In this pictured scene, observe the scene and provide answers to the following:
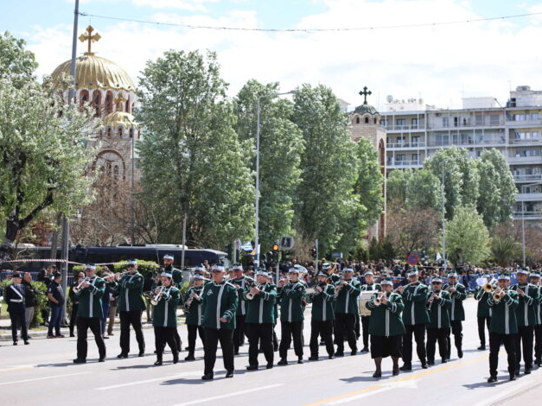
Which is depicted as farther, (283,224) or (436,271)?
(283,224)

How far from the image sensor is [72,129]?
29.0 m

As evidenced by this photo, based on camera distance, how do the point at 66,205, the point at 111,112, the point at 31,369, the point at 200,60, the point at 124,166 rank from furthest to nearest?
the point at 111,112
the point at 124,166
the point at 200,60
the point at 66,205
the point at 31,369

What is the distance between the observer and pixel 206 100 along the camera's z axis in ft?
147

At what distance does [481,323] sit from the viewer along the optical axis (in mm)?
18126

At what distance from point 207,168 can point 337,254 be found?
16.8 metres

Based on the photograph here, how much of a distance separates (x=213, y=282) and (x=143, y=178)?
1262 inches

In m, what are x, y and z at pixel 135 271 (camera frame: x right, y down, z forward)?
(-2.68, 1.36, 16.58)

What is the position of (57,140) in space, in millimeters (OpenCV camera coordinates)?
(-7057, -2072, 27782)

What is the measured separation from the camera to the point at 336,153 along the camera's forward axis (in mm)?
56315

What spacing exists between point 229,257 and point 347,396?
33.2 m

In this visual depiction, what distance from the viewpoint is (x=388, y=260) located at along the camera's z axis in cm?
6794

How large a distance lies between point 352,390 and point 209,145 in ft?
110

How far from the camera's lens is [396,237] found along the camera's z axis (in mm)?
78236

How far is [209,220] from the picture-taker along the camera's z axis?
148 feet

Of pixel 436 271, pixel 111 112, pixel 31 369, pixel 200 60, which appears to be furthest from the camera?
pixel 111 112

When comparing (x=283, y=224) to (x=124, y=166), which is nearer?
(x=283, y=224)

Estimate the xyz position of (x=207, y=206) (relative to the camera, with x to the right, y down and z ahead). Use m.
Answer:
(-3.37, 0.21, 44.80)

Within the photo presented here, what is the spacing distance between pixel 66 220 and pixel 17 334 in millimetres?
5354

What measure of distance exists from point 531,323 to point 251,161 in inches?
1450

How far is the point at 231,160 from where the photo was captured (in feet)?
149

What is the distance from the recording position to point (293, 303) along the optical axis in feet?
54.1
